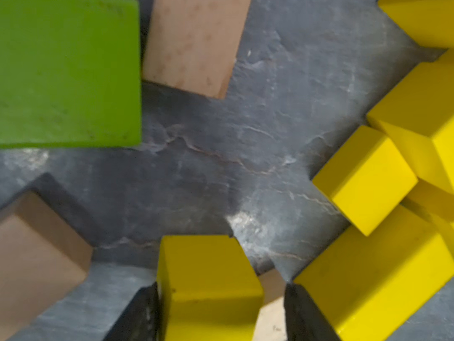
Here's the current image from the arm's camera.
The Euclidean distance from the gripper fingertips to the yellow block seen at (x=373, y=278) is 65 millimeters.
